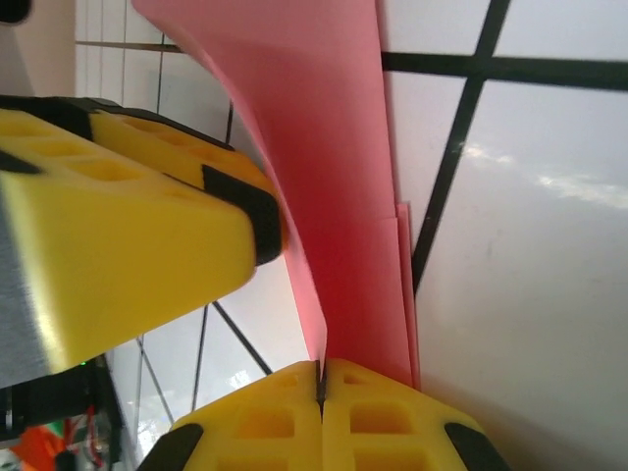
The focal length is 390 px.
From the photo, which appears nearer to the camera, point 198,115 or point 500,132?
point 500,132

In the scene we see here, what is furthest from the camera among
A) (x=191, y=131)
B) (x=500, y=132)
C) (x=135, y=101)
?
(x=135, y=101)

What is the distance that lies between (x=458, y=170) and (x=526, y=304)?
0.088ft

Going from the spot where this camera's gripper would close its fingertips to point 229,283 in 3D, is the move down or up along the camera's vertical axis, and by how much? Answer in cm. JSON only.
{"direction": "up", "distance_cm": 2.6}

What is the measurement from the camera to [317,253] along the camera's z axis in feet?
0.31

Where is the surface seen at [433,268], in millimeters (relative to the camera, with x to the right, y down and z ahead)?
(24, 6, 78)

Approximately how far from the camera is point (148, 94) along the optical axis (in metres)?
0.24

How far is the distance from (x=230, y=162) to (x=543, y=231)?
7.7cm

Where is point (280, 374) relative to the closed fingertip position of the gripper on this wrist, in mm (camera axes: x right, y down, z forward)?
(-9, -6, -11)

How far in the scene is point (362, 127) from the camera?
8.7 cm

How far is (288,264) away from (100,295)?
0.06 meters

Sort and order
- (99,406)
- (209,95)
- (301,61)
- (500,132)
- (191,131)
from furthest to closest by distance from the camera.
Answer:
(99,406) → (209,95) → (191,131) → (301,61) → (500,132)

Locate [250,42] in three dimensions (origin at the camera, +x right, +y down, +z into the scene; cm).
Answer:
(-1.6, -5.0, 9.9)

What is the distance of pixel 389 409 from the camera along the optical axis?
0.07 metres

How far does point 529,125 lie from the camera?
62 mm

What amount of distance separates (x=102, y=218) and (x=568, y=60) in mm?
77

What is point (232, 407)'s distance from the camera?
0.227ft

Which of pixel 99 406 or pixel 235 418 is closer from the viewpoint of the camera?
pixel 235 418

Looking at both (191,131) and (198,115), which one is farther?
(198,115)

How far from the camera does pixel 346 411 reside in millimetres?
68

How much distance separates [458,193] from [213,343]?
0.13m

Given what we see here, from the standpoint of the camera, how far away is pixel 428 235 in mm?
79

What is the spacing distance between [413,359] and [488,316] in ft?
0.07

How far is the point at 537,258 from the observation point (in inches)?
2.45

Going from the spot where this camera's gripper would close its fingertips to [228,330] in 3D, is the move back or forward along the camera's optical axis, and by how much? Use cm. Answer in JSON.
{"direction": "forward", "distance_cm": 6.5}

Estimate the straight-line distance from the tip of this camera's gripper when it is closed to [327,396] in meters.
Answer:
0.02

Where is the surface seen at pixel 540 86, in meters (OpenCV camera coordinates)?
(0.036, -0.024, 0.061)
